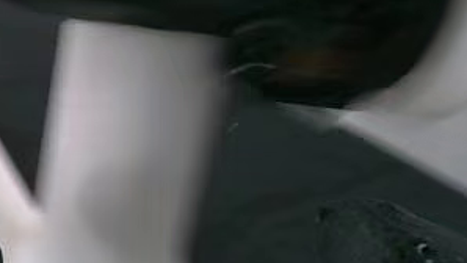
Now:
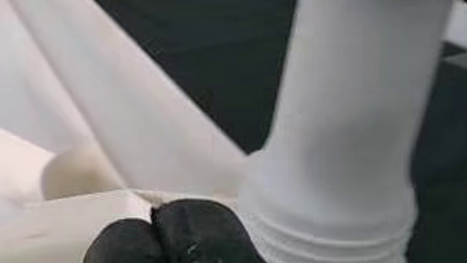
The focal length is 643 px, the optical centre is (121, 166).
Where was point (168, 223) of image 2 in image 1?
on the gripper
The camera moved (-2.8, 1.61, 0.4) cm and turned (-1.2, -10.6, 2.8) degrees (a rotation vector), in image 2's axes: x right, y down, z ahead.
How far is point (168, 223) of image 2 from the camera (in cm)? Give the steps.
Match in image 1: it moves with the camera, so can't triangulate
Depth: about 8.9 cm
